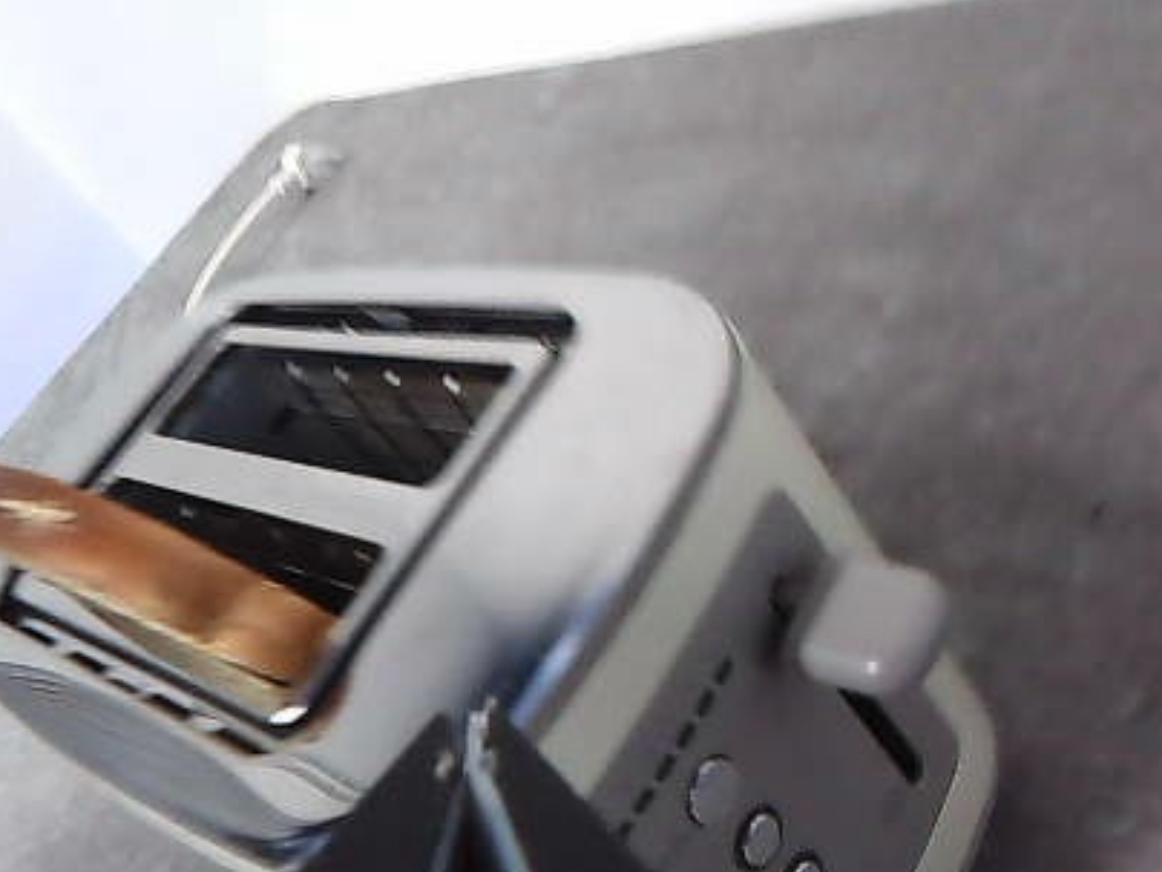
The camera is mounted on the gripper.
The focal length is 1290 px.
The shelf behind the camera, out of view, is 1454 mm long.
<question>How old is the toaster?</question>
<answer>I can't tell the toaster's age from the photo.</answer>
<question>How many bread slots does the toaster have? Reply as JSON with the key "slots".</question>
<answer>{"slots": 2}</answer>
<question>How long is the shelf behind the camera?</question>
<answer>1454 mm</answer>
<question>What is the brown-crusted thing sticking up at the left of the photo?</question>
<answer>A slice of bread</answer>
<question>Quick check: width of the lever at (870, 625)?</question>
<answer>around 2.5 cm</answer>
